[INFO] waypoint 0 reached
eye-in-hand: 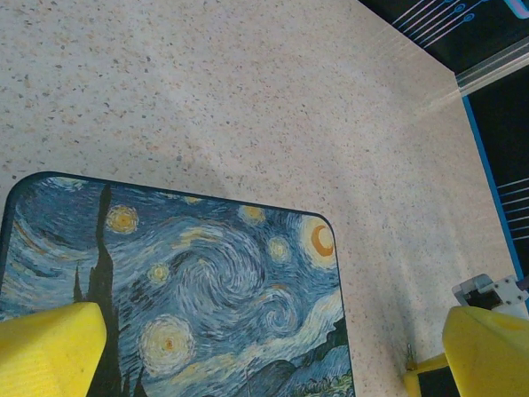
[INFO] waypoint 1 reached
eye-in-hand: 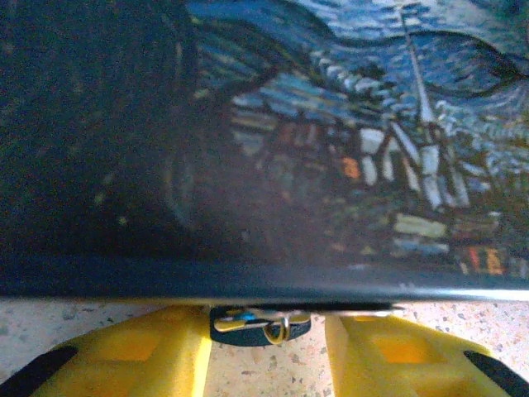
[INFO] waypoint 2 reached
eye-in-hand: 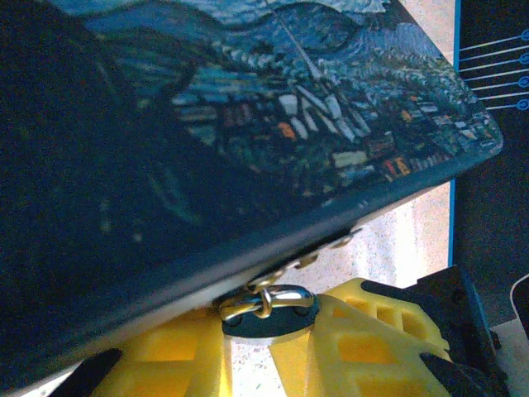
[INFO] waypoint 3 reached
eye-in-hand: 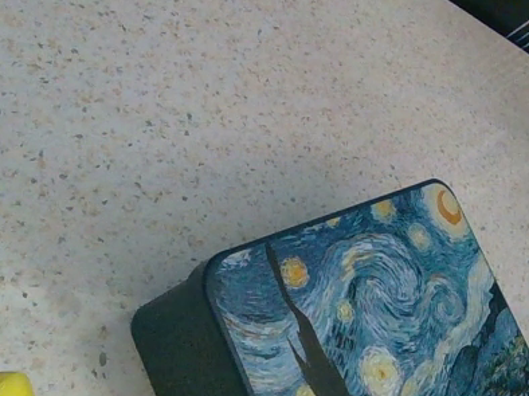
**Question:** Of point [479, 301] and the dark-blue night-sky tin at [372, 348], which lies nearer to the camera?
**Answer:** dark-blue night-sky tin at [372, 348]

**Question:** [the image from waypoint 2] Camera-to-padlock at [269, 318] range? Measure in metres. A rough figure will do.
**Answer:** 0.08

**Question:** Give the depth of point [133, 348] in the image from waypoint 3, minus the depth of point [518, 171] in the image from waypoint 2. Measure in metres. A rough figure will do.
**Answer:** -0.31

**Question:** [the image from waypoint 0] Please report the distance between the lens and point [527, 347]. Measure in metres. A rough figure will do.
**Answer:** 0.07

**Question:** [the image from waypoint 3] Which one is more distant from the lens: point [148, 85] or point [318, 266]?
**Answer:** point [148, 85]

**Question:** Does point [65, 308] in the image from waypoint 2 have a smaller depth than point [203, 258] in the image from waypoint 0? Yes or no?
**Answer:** Yes.

